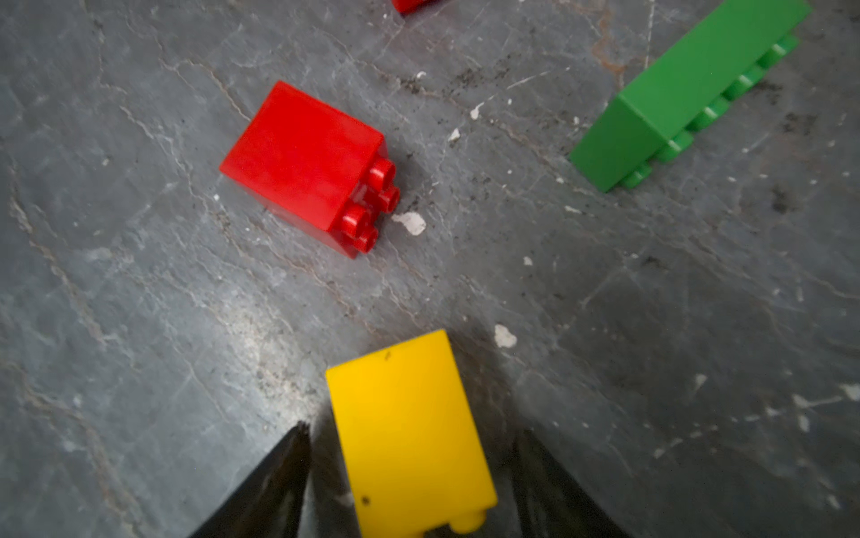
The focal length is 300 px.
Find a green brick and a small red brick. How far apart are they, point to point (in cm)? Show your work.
Green brick: pixel (688, 88), depth ~ 8.7 cm
Small red brick: pixel (303, 162), depth ~ 8.6 cm
Offset in the image plane ~ 11.3 cm
Depth offset = 8.7 - 8.6 = 0.1 cm
Distance = sqrt(offset in the image plane**2 + depth offset**2) = sqrt(11.3**2 + 0.1**2) = 11.3 cm
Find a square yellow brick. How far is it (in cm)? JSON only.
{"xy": [409, 433], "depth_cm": 7.3}
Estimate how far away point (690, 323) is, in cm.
10.3
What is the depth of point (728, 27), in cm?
9.0
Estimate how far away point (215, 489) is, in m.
0.100
